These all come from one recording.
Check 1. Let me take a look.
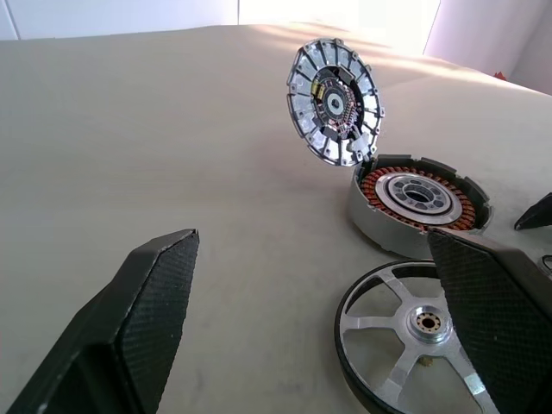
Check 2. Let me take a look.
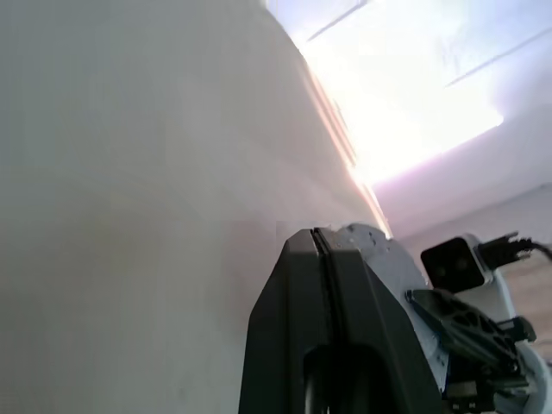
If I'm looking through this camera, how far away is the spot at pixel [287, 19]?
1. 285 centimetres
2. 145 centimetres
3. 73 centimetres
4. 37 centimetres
3.
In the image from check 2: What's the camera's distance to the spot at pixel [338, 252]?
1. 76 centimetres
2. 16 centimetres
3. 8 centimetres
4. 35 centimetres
3.
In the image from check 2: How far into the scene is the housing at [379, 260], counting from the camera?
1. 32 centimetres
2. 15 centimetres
2.
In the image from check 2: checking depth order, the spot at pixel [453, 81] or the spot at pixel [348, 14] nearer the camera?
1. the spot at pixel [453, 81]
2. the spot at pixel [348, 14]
2.
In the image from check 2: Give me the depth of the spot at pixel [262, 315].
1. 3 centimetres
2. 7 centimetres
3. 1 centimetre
2.
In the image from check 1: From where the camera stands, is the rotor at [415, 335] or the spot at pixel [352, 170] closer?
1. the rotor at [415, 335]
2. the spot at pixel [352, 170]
1.
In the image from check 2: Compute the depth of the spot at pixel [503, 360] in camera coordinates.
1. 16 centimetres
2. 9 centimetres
1.
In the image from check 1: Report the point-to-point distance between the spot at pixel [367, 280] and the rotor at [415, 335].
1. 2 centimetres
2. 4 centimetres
2.
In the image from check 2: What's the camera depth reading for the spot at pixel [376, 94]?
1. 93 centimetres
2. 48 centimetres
1.
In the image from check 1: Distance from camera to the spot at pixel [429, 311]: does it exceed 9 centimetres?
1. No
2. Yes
2.
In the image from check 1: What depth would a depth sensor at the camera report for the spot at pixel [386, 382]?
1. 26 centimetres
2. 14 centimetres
2.
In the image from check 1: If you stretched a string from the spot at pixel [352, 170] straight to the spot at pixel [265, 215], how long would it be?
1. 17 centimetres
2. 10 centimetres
2.
